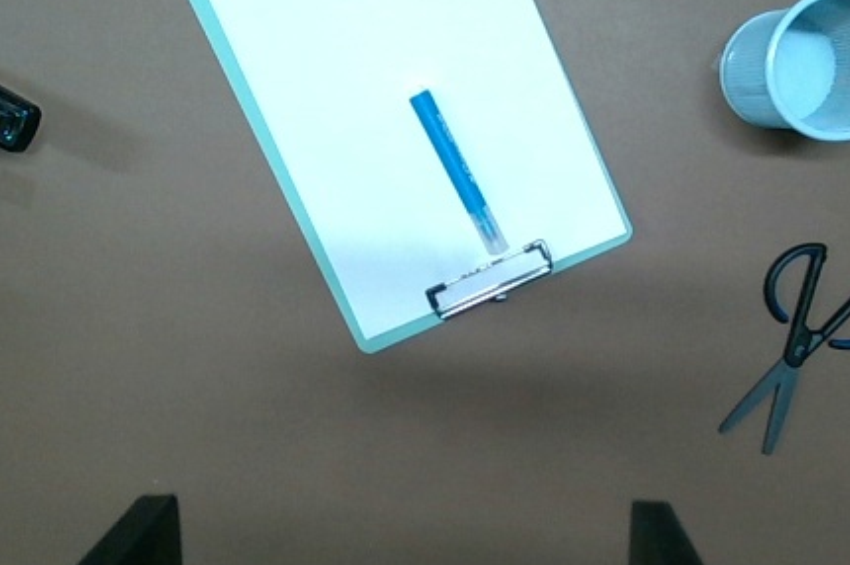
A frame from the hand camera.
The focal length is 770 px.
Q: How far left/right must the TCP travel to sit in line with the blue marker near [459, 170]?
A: 0.5 in to the right
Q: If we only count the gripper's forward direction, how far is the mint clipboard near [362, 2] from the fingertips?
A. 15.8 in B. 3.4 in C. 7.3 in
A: A.
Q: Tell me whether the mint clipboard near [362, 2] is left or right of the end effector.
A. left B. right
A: A.
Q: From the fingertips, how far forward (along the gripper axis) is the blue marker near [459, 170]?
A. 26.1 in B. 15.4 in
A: B.
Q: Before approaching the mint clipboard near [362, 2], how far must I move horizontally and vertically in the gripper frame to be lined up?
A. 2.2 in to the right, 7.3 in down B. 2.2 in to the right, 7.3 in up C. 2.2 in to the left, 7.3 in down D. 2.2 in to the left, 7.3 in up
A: D.
